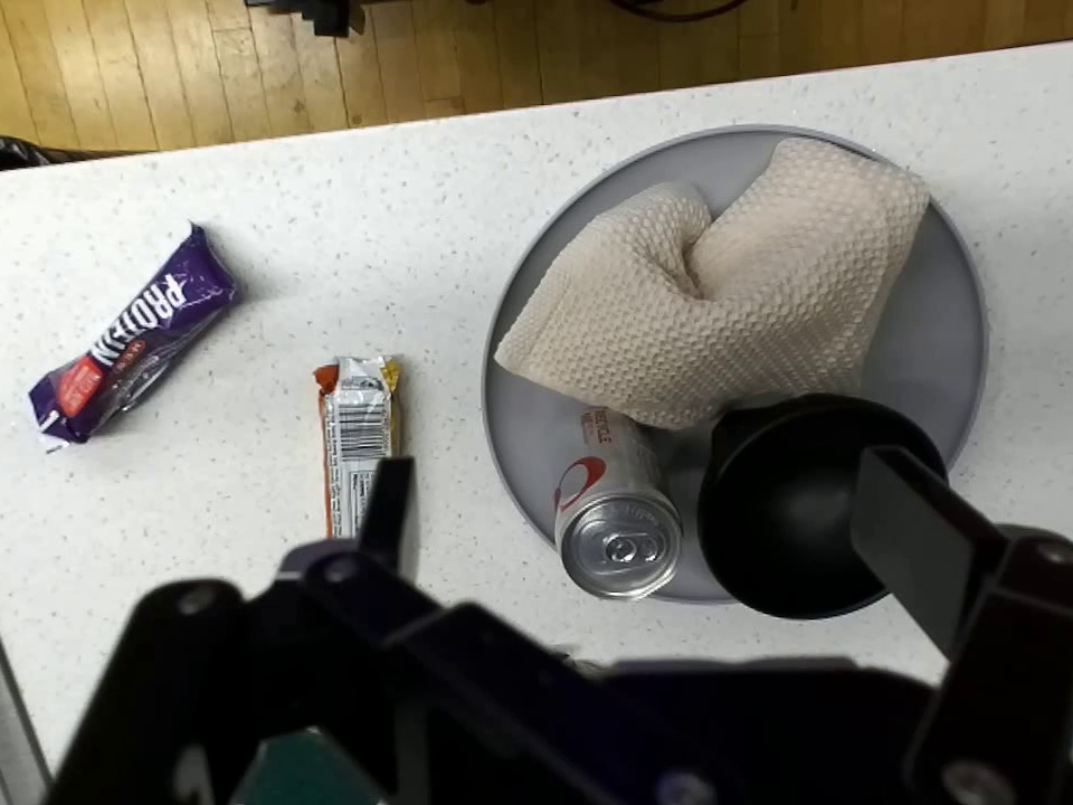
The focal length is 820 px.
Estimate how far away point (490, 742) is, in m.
0.08
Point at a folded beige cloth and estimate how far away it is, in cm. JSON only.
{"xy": [734, 290], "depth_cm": 37.5}
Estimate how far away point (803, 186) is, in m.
0.39
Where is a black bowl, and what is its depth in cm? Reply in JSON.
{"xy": [800, 514], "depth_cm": 45.3}
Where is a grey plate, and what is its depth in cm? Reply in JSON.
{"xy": [936, 303], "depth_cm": 43.1}
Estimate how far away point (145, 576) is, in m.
0.49
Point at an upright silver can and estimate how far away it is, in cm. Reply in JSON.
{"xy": [619, 536], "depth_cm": 37.1}
